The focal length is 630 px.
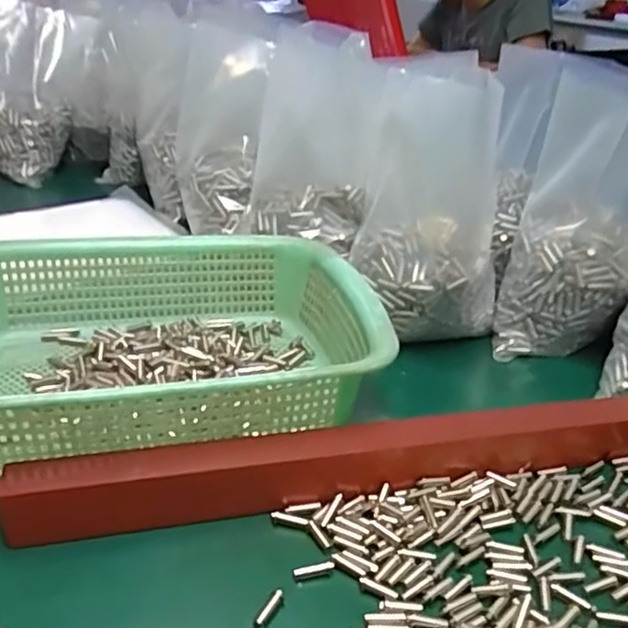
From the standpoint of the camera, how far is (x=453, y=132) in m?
0.54

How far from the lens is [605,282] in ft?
1.60

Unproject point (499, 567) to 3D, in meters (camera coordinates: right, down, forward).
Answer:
(0.099, 0.136, 0.327)

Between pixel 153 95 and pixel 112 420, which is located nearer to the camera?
pixel 112 420

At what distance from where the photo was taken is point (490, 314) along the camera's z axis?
21.69 inches

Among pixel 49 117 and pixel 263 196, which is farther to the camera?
pixel 49 117

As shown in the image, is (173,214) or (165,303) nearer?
(165,303)

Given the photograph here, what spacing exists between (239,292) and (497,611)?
0.34 metres

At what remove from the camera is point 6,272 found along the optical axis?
1.622 feet

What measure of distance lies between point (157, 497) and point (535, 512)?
0.22m

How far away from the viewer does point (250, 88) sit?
0.69 metres

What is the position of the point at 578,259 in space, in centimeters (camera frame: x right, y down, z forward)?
(21.3, -4.4, 50.1)

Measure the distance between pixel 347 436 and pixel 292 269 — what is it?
0.22 m

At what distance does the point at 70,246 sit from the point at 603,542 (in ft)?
1.39

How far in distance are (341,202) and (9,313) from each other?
0.28 m

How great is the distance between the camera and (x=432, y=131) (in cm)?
53.4

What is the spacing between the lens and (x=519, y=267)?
1.768 ft

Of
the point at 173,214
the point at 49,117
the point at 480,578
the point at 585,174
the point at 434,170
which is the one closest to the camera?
the point at 480,578

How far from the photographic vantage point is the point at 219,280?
54.3 cm

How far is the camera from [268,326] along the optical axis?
0.54 meters

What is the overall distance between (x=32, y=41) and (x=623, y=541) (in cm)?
88.4

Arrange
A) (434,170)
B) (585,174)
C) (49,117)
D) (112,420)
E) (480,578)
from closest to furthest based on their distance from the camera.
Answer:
(480,578) → (112,420) → (585,174) → (434,170) → (49,117)

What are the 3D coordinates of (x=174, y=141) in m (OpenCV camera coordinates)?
(-0.160, -0.199, 0.764)
